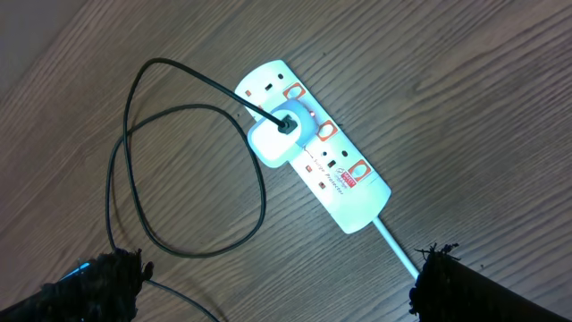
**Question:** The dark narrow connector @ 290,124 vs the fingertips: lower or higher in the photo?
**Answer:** higher

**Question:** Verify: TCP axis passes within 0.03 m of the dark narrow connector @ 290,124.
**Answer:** yes

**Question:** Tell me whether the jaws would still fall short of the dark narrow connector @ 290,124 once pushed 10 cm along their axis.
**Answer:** yes

